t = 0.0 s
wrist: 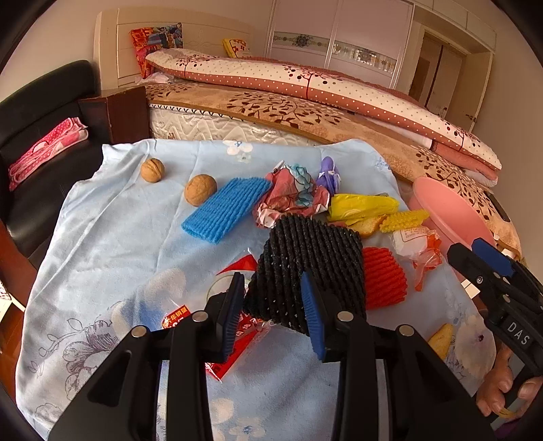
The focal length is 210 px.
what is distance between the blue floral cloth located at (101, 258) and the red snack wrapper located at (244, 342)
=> 16.0 centimeters.
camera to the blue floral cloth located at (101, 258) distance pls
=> 15.3 centimeters.
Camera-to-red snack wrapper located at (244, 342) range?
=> 11.7 centimeters.
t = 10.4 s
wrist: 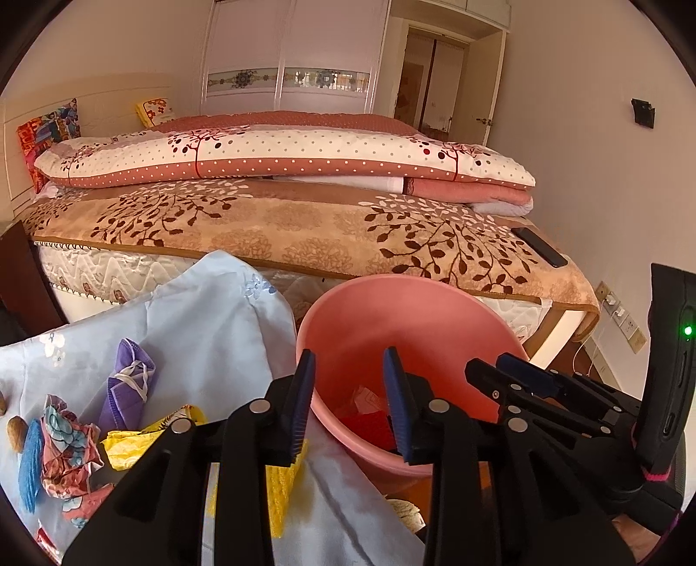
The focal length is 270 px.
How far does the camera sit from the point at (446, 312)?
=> 31.4 centimeters.
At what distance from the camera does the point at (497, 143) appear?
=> 188.8 centimeters.
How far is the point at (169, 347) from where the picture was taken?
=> 21.4 centimeters.
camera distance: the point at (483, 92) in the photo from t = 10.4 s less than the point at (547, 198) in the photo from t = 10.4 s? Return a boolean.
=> False
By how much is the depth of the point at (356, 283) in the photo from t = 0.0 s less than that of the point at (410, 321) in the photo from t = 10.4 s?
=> 19.9 centimeters.
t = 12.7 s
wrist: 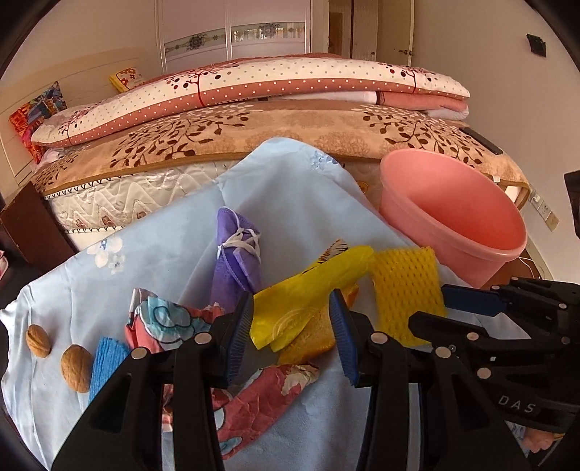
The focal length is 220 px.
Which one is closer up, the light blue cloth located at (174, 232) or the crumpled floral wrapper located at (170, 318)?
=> The crumpled floral wrapper.
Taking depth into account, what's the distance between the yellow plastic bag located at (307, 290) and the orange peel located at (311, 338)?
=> 3.2 centimeters.
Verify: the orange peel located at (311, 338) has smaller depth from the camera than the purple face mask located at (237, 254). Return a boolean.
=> True
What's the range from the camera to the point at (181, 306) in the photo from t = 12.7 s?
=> 10.6 centimeters.
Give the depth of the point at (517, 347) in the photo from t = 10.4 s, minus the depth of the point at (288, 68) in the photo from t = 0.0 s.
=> -41.2 centimeters.
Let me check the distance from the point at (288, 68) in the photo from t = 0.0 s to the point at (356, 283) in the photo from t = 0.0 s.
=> 81.8 centimeters.
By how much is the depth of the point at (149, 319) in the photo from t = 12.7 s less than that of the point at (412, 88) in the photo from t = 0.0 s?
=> 218.7 centimeters.
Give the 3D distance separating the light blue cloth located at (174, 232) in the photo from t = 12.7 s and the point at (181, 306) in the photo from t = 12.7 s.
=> 12.2 centimeters.
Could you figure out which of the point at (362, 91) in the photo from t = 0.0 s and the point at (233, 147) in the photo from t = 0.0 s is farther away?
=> The point at (362, 91) in the photo from t = 0.0 s.
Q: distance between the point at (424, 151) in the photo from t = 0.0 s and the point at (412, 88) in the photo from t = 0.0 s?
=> 319.4 centimeters.
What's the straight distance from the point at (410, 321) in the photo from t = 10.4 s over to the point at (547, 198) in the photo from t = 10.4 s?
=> 171.1 centimeters.
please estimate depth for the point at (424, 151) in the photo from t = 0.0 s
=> 51.6 centimeters.
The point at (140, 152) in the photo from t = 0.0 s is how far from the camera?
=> 26.7 centimeters.
